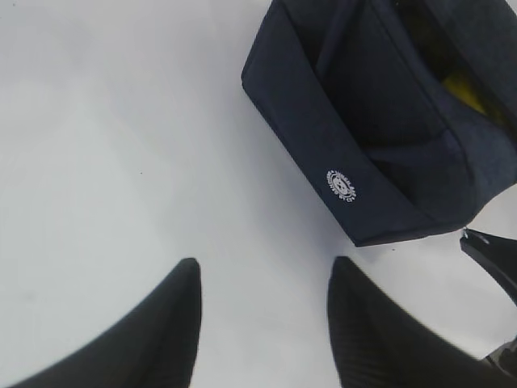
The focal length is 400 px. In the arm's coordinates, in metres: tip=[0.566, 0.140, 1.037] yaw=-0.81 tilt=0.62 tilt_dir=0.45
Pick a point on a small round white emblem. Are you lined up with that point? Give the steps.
Small round white emblem: pixel (341, 184)
Going straight down, the gripper lands at: (202, 274)
Gap right in the image ≈ 0.109 m
Gap up in the image ≈ 0.076 m
Image right, in the arm's axes = (cos(yaw), sin(yaw)) = (cos(-0.81), sin(-0.81)) = (0.689, -0.724)
Image up, in the arm's axes = (-sin(yaw), cos(yaw)) = (0.724, 0.689)
Move = gap right × image right + gap up × image up = 0.109 × (0.689, -0.724) + 0.076 × (0.724, 0.689) = (0.130, -0.027) m
Goal = tip + move = (0.566, 0.140) + (0.130, -0.027) = (0.696, 0.113) m
Length of the move = √(0.130² + (-0.027)²) = 0.133 m
Lined up (within 0.02 m)? 0.133 ≥ 0.02, so no
